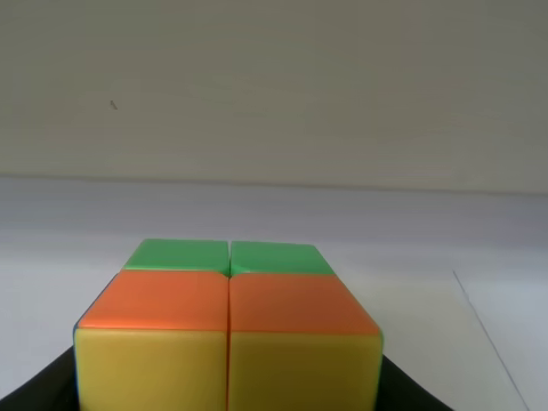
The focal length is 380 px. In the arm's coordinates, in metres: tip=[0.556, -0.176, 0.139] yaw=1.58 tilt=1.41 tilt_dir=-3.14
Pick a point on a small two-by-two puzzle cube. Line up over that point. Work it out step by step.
Small two-by-two puzzle cube: at (258, 336)
Going straight down, the gripper lands at: (231, 323)
Gap right in the picture ≈ 0.005 m
Gap up in the picture ≈ -0.022 m
Picture right, in the arm's axes = (cos(yaw), sin(yaw)) = (cos(1.58), sin(1.58)) = (-0.009, 1.000)
Picture up, in the arm's axes = (-sin(yaw), cos(yaw)) = (-1.000, -0.009)
Move = gap right × picture right + gap up × picture up = 0.005 × (-0.009, 1.000) + (-0.022) × (-1.000, -0.009) = (0.022, 0.005) m
New position = tip + move = (0.556, -0.176) + (0.022, 0.005) = (0.578, -0.171) m
Distance to move = √(0.022² + 0.005²) = 0.023 m
Already lined up (within 0.02 m)? 0.023 ≥ 0.02, so no
